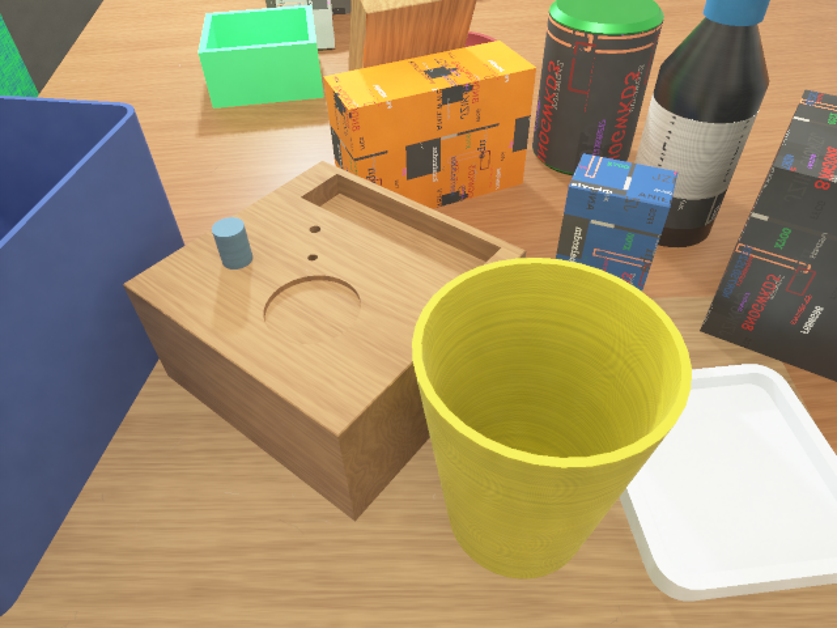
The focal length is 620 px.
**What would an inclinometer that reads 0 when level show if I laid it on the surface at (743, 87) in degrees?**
61°

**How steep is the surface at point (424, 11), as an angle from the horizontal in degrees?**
68°

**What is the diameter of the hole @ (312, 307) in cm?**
4.3 cm

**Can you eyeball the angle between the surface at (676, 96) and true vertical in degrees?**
0°

